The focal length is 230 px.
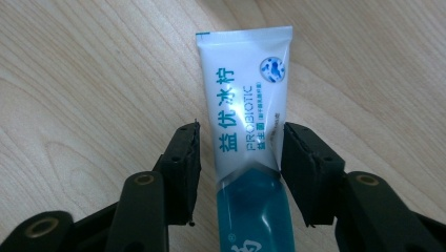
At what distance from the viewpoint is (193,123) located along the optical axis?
11.0 cm

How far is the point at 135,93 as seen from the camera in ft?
0.389

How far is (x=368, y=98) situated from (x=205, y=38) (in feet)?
0.298

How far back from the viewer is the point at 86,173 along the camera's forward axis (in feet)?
0.385

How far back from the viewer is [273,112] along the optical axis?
0.097m

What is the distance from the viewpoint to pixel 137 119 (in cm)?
11.8

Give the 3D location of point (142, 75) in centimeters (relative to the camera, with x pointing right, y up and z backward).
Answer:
(-4.2, 2.6, -11.9)

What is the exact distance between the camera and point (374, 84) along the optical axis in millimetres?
120

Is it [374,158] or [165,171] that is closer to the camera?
[165,171]

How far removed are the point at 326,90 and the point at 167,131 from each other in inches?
3.39

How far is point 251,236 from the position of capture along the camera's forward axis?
83 millimetres

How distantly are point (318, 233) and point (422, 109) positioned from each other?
0.282ft

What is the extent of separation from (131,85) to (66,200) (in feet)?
0.225

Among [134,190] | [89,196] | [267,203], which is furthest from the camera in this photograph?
[89,196]

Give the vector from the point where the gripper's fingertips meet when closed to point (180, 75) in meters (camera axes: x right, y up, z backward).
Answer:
(-0.031, 0.033, -0.007)

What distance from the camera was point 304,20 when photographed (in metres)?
0.121

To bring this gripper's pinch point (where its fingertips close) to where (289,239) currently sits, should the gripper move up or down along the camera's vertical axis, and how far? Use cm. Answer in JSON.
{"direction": "down", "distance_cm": 3.6}

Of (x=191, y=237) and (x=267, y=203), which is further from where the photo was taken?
(x=191, y=237)

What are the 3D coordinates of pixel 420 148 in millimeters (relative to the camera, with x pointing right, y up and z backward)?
(105, -12, -120)

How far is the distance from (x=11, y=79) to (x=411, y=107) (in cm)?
21.1

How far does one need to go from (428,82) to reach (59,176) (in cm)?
20.0

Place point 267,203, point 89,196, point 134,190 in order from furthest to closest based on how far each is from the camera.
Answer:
point 89,196
point 267,203
point 134,190

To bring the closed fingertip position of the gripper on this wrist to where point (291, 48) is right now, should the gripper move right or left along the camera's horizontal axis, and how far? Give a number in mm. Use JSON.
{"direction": "right", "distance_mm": 27}

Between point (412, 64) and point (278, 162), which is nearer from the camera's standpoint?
point (278, 162)

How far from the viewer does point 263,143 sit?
0.089 m

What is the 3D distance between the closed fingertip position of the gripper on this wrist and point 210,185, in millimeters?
29

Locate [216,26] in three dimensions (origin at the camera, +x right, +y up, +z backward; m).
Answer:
(-0.003, 0.052, -0.120)
